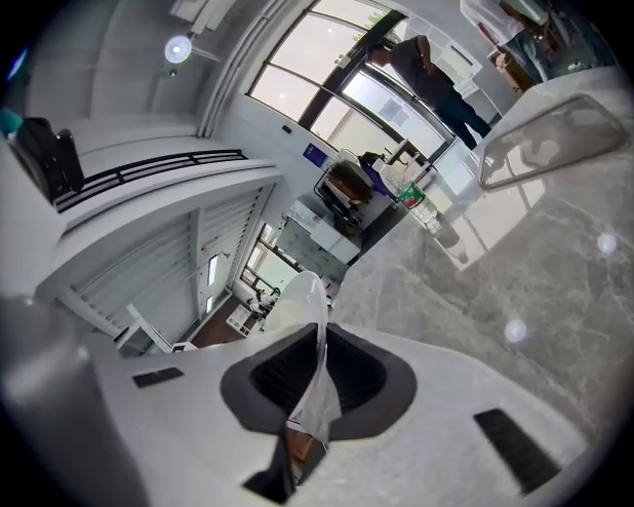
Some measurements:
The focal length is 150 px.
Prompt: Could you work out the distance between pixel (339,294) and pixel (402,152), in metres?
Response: ~2.906 m

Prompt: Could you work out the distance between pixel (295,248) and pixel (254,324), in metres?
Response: ~4.152 m

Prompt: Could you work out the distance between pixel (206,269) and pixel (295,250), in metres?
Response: ~2.301 m

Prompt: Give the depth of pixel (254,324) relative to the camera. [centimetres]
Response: Roughly 571.1 cm.

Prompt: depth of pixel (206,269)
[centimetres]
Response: Estimated at 339.7 cm.

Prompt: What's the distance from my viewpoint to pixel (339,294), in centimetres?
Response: I'd estimate 64.6 cm.

